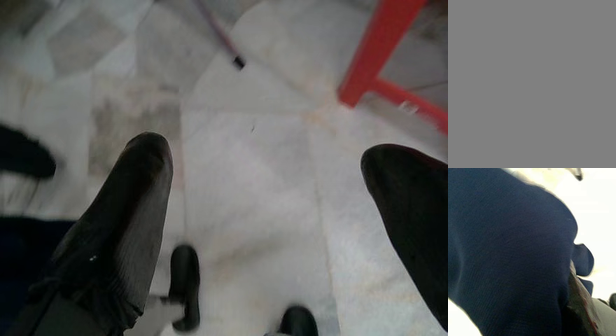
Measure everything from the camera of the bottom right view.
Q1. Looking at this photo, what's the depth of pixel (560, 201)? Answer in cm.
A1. approximately 8.0 cm

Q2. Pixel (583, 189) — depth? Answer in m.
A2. approximately 0.698 m

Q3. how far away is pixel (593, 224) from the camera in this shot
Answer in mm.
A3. approximately 680 mm

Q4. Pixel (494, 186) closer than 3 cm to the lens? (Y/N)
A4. N

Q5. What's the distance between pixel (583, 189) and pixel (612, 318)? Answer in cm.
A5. approximately 74.8 cm

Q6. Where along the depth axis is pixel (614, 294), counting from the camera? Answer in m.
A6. approximately 0.645 m

